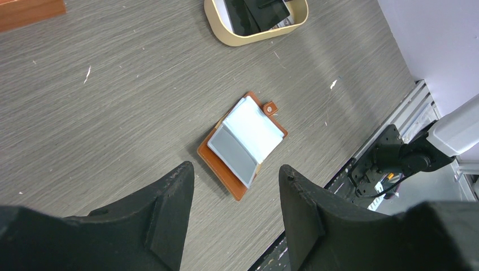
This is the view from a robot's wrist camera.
remaining fingertip advance to the grey card at x=234, y=154: 136 millimetres
finger-to-card holder at x=217, y=169 gap: 200 millimetres
the white leaf at x=257, y=127 distance along gripper axis: 195 millimetres
